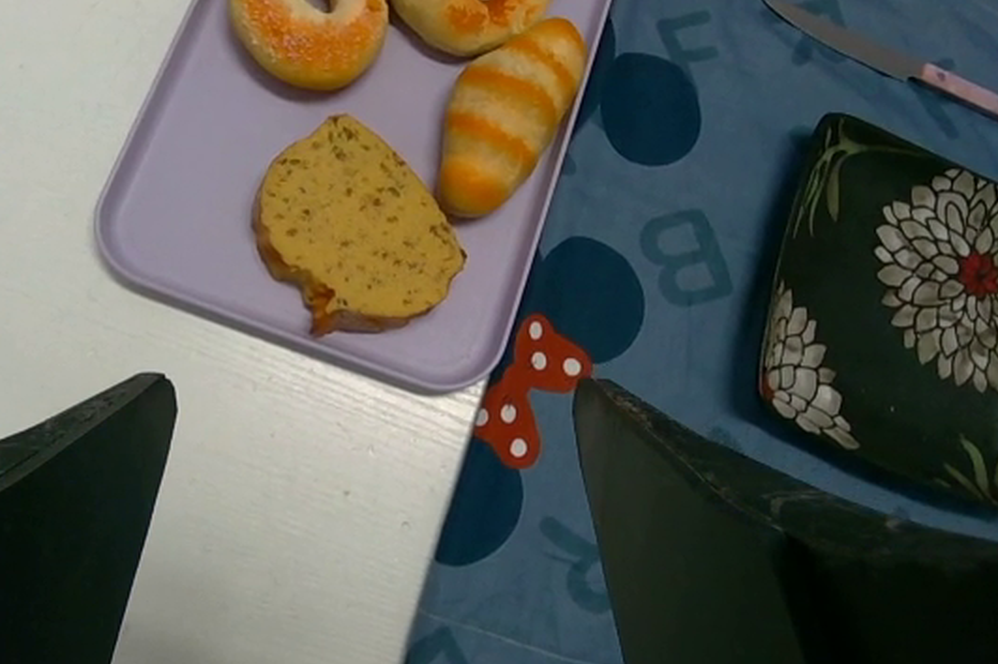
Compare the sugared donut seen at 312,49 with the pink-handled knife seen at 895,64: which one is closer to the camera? the sugared donut
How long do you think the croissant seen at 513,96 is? approximately 5.1 inches
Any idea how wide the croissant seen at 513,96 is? approximately 2.4 inches
